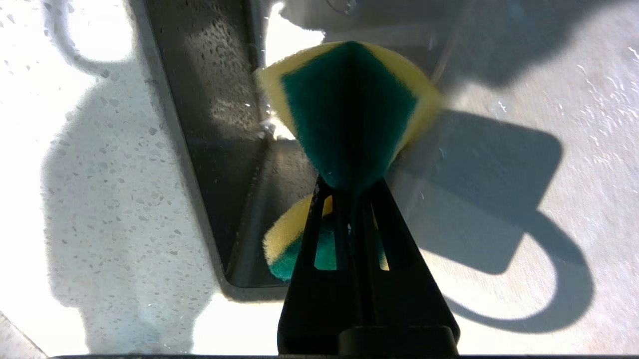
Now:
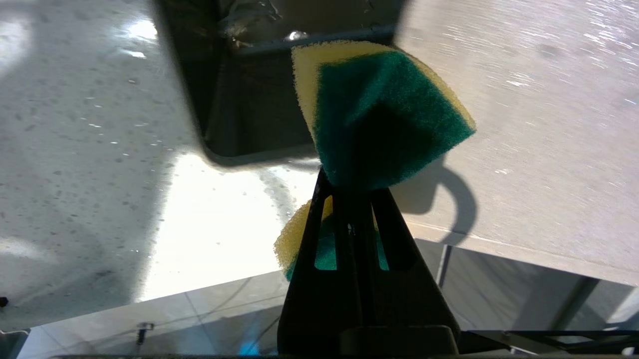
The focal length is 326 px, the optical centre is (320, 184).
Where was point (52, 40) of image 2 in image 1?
[119, 227]
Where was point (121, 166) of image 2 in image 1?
[157, 295]
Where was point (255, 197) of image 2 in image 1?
[259, 319]
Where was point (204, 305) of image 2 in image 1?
hidden
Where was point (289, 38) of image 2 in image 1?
hidden
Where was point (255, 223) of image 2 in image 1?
[258, 334]
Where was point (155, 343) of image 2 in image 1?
hidden
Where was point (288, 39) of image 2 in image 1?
hidden
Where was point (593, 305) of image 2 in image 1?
out of view
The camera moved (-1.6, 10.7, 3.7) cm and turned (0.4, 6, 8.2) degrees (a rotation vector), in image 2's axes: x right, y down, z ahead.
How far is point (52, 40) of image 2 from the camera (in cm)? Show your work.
Match in image 1: (119, 227)
Lens distortion: small
With the camera's turn undone = (119, 227) rotated by (-0.4, -6, -8.2) degrees = (78, 266)
Shift in y = 266 - 40 = 226 px
Pixels from centre = 266 - 184 = 82 px
Depth = (focal length * move down - pixels from centre * move ahead) / shift = (326 * 10.7 - 82 * 3.7) / 226 = (3488.2 - 303.4) / 226 = 3184.8 / 226 = 14.1 cm
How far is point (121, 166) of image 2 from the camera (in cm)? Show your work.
Match in image 1: (157, 295)
Lens distortion: small
With the camera's turn undone = (157, 295) rotated by (-0.4, -6, -8.2) degrees = (131, 330)
Shift in y = 330 - 166 = 164 px
Pixels from centre = 330 - 184 = 146 px
Depth = (focal length * move down - pixels from centre * move ahead) / shift = (326 * 10.7 - 146 * 3.7) / 164 = (3488.2 - 540.2) / 164 = 2948 / 164 = 18.0 cm
